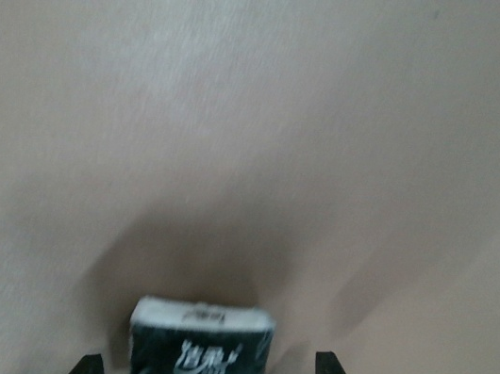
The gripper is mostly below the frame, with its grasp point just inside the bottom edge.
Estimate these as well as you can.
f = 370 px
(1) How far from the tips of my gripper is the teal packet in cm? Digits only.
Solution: 3.7
